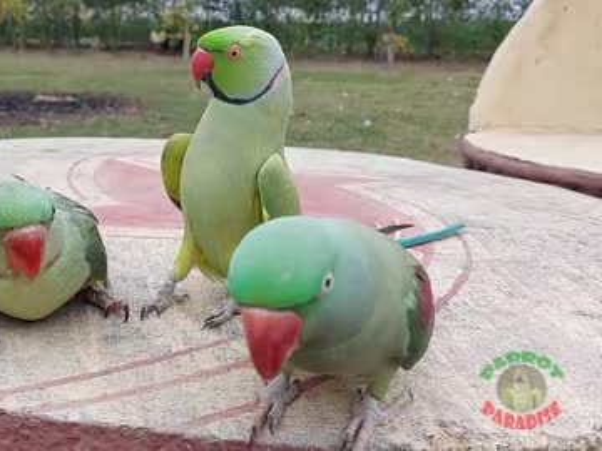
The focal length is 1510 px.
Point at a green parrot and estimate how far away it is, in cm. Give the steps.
Location: (228, 156)
Endpoints: (204, 326), (258, 29)
Apparent size = √((258 - 204)² + (326 - 29)²) = 302 px
Actual size ≈ 21.0 cm
Depth = focal length × actual size / apparent size = 1510 × 21.0 / 302 = 105.0 cm
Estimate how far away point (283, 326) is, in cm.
82.9
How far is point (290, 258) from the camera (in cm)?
83.1
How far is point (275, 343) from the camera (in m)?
0.829
